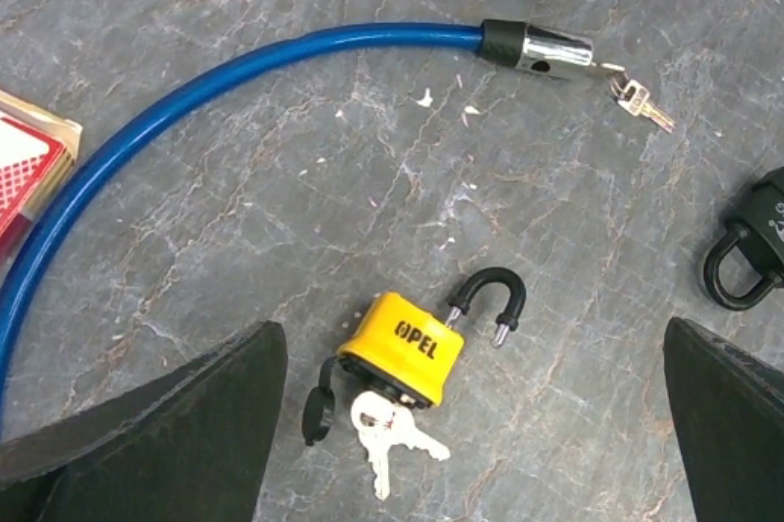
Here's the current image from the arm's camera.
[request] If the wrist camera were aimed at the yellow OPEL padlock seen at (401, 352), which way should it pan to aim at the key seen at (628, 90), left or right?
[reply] right
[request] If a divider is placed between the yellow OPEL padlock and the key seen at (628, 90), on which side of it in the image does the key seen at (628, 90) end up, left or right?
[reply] right
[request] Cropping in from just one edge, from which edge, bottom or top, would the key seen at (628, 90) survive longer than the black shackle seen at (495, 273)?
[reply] bottom
